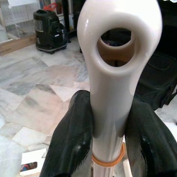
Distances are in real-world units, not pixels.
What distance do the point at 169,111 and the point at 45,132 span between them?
87.3 cm

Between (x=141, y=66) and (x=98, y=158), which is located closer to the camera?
(x=141, y=66)

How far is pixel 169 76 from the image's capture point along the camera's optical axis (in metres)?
0.992

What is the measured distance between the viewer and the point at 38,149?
844 mm

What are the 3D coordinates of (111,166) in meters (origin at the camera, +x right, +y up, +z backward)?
(0.017, -0.057, -0.109)

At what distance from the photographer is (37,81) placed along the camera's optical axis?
1294 millimetres

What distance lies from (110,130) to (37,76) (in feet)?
4.410

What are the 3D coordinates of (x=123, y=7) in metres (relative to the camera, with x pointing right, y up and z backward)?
(0.016, 0.037, -0.068)

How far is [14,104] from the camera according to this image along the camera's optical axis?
1.088 m

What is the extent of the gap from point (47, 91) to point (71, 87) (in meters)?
0.191

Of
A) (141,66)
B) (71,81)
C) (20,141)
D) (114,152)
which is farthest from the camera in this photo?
(71,81)

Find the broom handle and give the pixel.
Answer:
(118, 66)

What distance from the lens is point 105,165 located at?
10.5 cm

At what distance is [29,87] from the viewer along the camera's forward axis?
1228 millimetres

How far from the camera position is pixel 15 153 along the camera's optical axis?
834 millimetres

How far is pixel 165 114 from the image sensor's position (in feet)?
3.435

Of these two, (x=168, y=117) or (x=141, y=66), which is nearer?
(x=141, y=66)

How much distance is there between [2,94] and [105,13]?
128.6 centimetres
